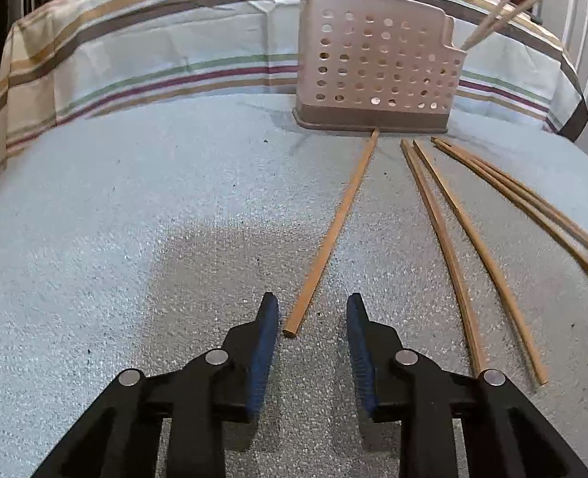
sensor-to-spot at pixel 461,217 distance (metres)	0.18
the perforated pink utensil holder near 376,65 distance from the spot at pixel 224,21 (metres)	0.28
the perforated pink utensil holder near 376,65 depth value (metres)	0.24
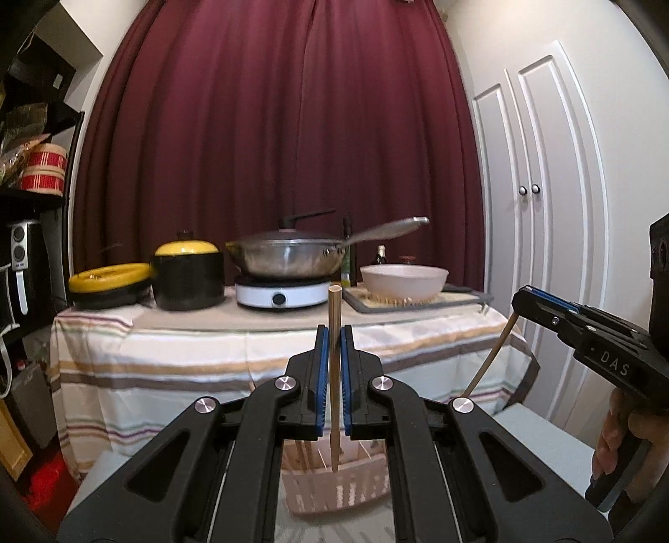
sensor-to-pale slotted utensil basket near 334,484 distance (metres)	0.25
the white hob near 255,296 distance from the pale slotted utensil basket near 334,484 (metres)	0.42
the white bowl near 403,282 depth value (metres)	0.57
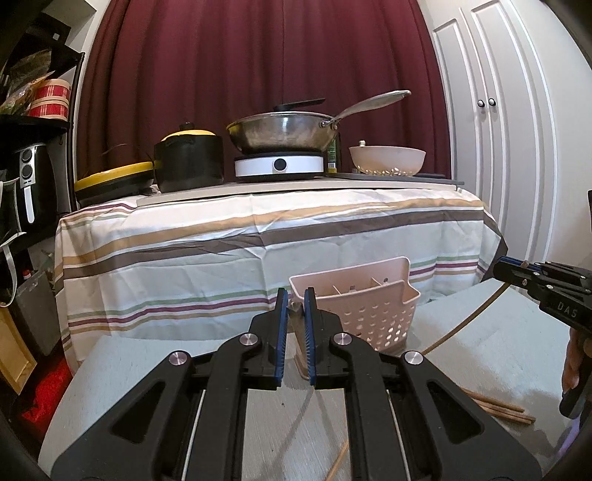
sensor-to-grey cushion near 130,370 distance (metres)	0.26
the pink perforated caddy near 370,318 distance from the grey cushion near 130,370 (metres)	0.39
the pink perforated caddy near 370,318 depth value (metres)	0.27
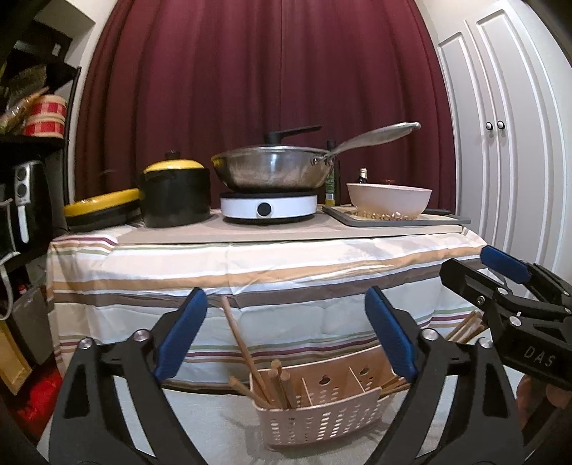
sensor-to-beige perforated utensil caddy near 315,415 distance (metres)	0.17
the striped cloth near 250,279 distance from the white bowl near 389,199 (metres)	0.33
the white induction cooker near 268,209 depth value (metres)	0.45
